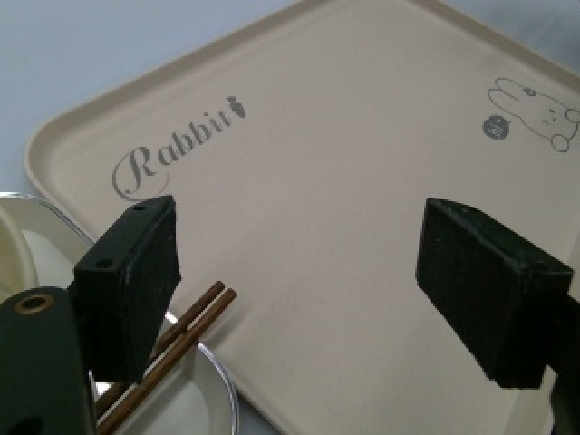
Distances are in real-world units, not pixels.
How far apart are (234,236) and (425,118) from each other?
17.4 cm

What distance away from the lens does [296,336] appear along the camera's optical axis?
173 mm

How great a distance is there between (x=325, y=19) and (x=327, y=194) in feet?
0.633

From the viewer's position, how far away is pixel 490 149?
0.285 m

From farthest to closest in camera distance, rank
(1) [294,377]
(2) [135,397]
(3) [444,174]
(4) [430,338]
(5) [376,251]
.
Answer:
(3) [444,174]
(5) [376,251]
(4) [430,338]
(1) [294,377]
(2) [135,397]

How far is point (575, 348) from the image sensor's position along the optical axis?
0.226ft

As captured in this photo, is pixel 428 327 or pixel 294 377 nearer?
pixel 294 377

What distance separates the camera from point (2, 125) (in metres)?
0.203

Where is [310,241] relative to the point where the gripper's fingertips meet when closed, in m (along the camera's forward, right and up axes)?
(0.092, 0.009, -0.011)

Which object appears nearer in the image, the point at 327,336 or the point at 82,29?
the point at 327,336

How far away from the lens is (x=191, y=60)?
25.5 centimetres

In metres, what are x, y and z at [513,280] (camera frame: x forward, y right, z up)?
(0.074, 0.040, -0.011)

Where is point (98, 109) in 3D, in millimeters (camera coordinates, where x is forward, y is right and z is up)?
(214, -108, 61)

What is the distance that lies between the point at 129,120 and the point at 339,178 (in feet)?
0.417

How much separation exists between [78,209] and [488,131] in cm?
27.7

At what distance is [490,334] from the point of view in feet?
0.262

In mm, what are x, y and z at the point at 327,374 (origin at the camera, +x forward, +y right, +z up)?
(167, 15, -66)

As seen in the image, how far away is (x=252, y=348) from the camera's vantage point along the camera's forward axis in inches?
6.48

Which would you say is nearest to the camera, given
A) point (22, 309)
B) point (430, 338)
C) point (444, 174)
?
point (22, 309)

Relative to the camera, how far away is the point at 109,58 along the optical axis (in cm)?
25.4

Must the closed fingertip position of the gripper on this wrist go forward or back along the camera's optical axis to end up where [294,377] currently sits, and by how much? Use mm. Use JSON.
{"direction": "forward", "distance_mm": 50}

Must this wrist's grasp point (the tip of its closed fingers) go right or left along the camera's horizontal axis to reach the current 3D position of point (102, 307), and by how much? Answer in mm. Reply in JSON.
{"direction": "left", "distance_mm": 35}

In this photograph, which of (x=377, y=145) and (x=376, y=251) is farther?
(x=377, y=145)

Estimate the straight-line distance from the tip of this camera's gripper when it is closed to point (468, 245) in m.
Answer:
0.045

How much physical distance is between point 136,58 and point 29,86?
70 mm

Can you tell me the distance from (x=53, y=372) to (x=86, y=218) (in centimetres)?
14.6

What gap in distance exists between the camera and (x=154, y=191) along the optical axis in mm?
198
